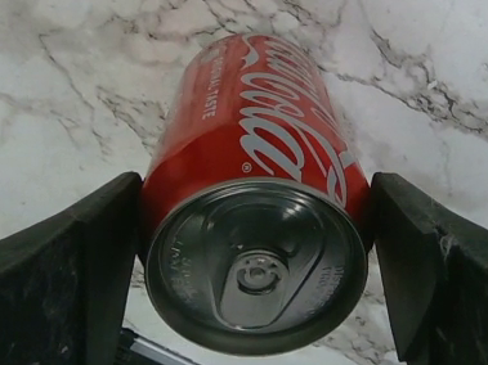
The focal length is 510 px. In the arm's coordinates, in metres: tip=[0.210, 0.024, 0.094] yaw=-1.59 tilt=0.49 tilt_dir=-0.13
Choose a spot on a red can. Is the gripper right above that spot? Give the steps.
Red can: at (256, 192)
Where the gripper would land: (257, 180)
Offset right in the picture ≈ 0.000 m
Offset up in the picture ≈ 0.014 m (measured parallel to the ground, though from here the point appears below the landing spot)
Picture right, in the arm's axes = (cos(yaw), sin(yaw)) = (cos(-1.59), sin(-1.59)) = (-0.019, -1.000)
Picture up, in the arm's axes = (-sin(yaw), cos(yaw)) = (1.000, -0.019)
Move = offset right × picture right + offset up × picture up = 0.000 × (-0.019, -1.000) + 0.014 × (1.000, -0.019) = (0.014, 0.000) m
New position = tip + move = (0.210, 0.024) + (0.014, 0.000) = (0.224, 0.024) m
Length of the move = √(0.014² + 0.000²) = 0.014 m
Lined up (within 0.02 m)? 0.014 < 0.02, so yes
